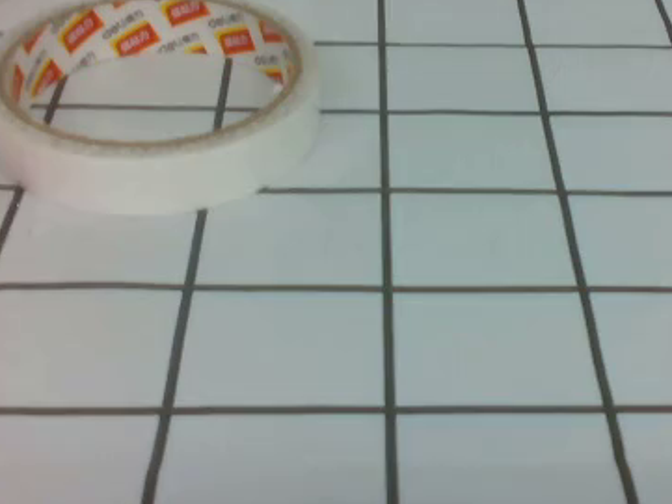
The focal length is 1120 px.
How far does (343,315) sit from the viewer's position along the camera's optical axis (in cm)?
27.5

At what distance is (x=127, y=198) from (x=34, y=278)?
0.108ft

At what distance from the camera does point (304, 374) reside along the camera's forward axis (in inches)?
10.20

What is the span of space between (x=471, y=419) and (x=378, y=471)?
0.03 metres

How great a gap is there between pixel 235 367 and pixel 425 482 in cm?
5.4

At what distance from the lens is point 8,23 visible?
1.259 ft

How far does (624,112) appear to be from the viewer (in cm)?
34.5

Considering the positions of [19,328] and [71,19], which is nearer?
[19,328]

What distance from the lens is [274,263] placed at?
289 mm

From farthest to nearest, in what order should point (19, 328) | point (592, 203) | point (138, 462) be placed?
point (592, 203) → point (19, 328) → point (138, 462)

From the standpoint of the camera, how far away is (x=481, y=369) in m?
0.26

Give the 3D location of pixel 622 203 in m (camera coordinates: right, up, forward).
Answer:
(0.080, 0.014, 0.309)

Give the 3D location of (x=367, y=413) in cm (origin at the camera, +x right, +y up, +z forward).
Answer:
(0.7, -3.6, 25.0)

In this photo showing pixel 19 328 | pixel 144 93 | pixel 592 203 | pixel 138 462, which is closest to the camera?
pixel 138 462

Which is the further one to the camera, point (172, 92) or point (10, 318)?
point (172, 92)

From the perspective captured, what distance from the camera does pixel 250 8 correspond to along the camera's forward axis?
0.36m

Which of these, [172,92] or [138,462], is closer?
[138,462]

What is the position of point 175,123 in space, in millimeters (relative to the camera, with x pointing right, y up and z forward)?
(-47, 38, 339)

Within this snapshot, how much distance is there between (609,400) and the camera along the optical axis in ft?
0.83

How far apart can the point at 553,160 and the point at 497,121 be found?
0.081ft

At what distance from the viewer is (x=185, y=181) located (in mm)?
300

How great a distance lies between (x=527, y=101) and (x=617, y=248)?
73 millimetres

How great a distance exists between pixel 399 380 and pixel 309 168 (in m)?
0.09
